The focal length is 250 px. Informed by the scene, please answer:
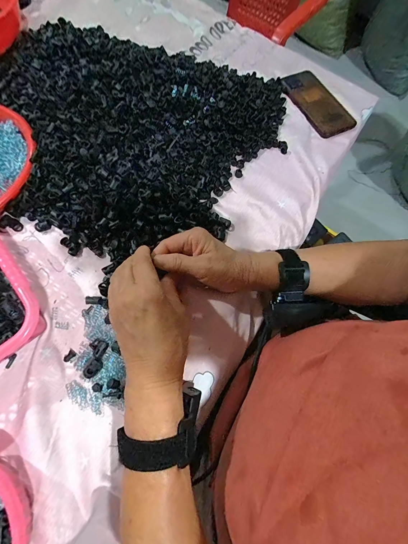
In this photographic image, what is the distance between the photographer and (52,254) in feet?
1.167

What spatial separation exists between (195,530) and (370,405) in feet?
0.561

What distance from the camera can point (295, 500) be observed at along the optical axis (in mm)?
195

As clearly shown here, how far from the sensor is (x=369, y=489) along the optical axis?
6.31 inches

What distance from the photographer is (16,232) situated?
366 millimetres

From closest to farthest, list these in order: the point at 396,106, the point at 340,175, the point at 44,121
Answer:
the point at 44,121 < the point at 340,175 < the point at 396,106

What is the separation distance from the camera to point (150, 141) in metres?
0.412

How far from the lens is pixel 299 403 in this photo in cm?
23.5

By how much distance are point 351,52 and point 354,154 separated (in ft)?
3.073

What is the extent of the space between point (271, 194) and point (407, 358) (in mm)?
290

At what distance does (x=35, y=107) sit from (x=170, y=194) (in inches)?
11.00

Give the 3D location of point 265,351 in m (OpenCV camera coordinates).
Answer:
(0.087, 0.113, 0.348)

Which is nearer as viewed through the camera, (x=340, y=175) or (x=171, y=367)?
(x=171, y=367)

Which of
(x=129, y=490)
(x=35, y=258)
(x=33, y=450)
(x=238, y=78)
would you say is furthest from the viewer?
(x=238, y=78)

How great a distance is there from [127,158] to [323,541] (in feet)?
1.468

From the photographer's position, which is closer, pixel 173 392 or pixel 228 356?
pixel 173 392

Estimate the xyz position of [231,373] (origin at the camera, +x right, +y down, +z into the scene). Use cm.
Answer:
(3.8, 14.2, 34.5)

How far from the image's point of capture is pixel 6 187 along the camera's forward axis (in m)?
0.378

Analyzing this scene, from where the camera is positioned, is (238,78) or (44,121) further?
(238,78)

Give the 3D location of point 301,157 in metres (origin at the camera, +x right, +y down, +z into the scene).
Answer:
(0.170, -0.200, 0.429)

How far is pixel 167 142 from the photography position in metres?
0.416

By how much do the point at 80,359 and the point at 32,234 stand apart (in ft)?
0.667

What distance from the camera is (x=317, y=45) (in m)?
1.462
